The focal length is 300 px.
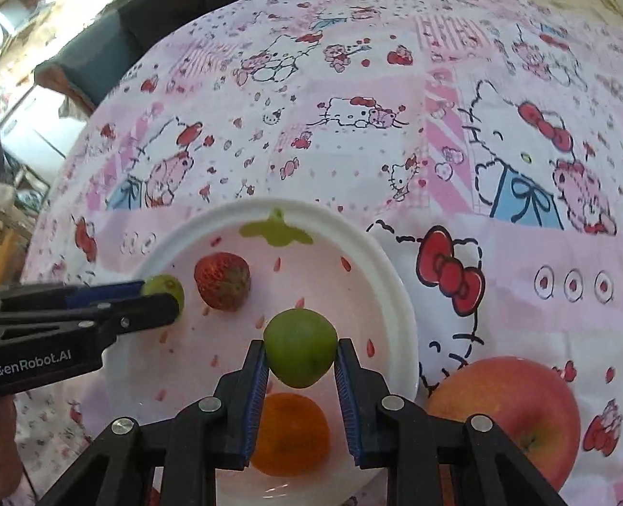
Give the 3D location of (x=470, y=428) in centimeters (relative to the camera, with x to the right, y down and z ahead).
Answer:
(4.3, 4.5, 6.0)

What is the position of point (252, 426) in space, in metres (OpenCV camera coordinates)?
(-0.016, 0.048, 0.070)

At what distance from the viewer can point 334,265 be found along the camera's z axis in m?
0.170

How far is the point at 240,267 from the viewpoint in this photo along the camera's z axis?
0.572 ft

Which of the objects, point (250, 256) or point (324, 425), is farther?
point (250, 256)

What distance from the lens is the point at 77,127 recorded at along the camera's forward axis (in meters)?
1.698

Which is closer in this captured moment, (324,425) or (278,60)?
(324,425)

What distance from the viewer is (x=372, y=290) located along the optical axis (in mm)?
151

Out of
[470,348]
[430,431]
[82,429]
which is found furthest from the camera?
[82,429]

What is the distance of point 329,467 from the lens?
0.381 ft

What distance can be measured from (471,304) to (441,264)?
0.089ft

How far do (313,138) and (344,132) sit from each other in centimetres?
2.4

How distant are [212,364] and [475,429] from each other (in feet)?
0.519

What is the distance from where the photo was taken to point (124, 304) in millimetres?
124

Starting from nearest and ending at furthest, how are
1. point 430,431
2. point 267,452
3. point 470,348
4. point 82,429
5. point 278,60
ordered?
point 430,431
point 267,452
point 470,348
point 82,429
point 278,60

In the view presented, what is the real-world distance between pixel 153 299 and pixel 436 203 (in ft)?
0.544

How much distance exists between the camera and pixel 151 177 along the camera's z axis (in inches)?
9.41

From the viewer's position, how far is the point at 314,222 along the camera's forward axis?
0.176 m

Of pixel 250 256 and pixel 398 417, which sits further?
pixel 250 256

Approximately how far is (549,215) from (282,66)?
0.301 meters

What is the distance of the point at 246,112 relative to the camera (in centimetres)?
26.1

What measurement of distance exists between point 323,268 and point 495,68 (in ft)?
0.823

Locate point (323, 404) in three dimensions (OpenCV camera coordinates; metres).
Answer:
(0.007, 0.080, 0.143)
